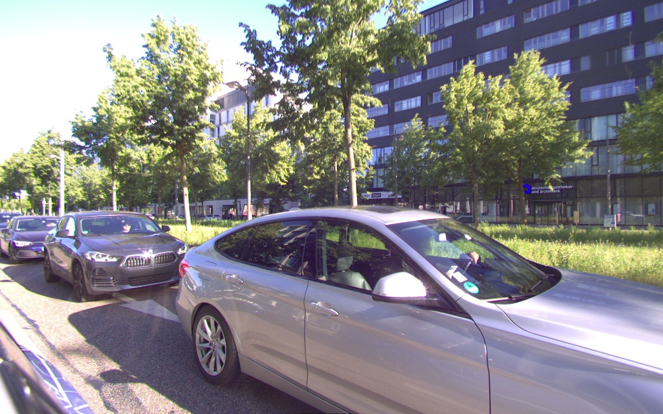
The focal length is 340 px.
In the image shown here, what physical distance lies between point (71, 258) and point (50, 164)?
3721 centimetres

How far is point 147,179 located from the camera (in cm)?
4635

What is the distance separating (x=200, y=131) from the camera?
1568 cm

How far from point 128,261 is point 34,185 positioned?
5012 centimetres

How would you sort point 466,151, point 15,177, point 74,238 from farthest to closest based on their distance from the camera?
point 15,177 → point 466,151 → point 74,238

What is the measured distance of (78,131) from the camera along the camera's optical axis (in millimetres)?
21967

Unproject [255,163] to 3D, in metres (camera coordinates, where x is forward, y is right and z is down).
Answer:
(30.42, -6.24, -3.66)

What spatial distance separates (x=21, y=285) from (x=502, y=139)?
64.4 ft

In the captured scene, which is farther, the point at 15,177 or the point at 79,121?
the point at 15,177

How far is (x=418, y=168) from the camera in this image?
32.3 meters

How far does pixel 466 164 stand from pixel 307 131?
10.7 m

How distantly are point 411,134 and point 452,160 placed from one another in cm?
1462

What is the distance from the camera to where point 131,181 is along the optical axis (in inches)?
2006

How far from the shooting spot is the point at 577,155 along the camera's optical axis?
27.9 m

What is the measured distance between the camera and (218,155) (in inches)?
1251

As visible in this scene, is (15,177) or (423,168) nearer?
(423,168)

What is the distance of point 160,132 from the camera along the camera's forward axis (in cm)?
1610

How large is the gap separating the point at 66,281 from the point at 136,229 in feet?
5.63

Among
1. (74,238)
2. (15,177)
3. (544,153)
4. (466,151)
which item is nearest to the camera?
(74,238)

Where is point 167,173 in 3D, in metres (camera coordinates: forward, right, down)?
(45.36, -20.94, -4.19)

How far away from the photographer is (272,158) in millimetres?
29961

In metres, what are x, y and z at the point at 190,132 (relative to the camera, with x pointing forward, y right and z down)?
(15.35, -6.03, -3.19)

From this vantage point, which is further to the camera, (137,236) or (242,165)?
(242,165)
